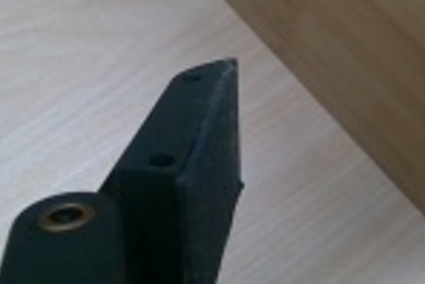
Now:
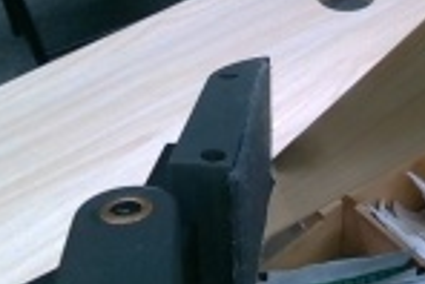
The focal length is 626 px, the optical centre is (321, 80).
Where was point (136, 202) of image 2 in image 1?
on the gripper
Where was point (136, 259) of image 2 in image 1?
on the gripper
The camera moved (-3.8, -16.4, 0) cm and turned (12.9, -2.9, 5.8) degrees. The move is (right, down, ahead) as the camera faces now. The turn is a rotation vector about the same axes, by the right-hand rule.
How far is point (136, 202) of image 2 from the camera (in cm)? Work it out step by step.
In image 1: it moves with the camera, so can't triangulate
Depth by eye ≈ 7.1 cm
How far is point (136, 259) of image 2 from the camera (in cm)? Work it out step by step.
In image 1: it moves with the camera, so can't triangulate
Depth by eye ≈ 6.2 cm
